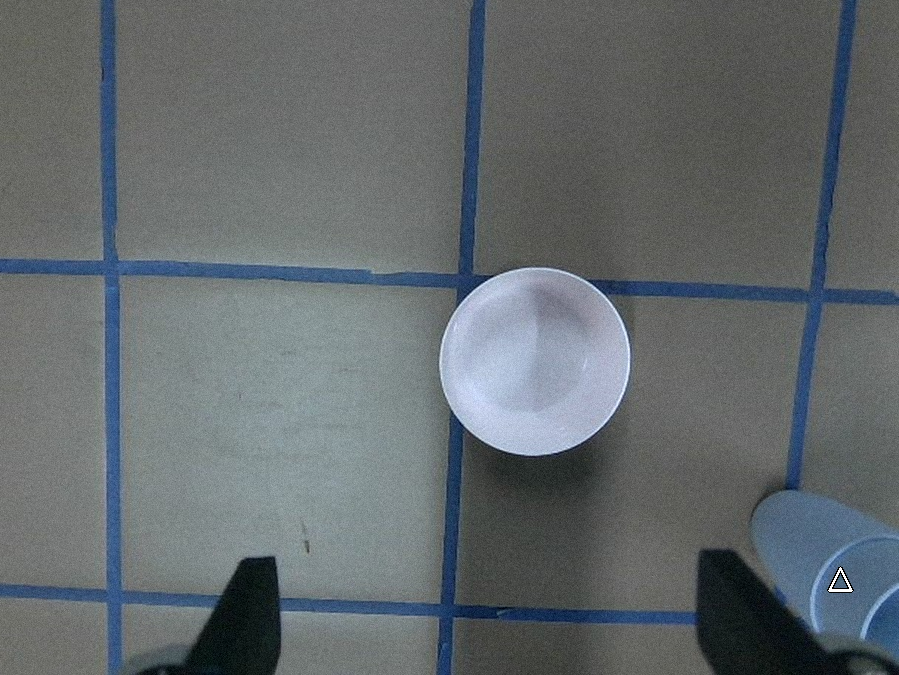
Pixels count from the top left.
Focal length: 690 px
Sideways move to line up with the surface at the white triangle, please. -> To line the gripper up with the surface at the white triangle, it needs to move 0.213 m right.
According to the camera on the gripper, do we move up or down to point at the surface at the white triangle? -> In the wrist camera image, pointing straight at the surface at the white triangle requires the gripper to move down.
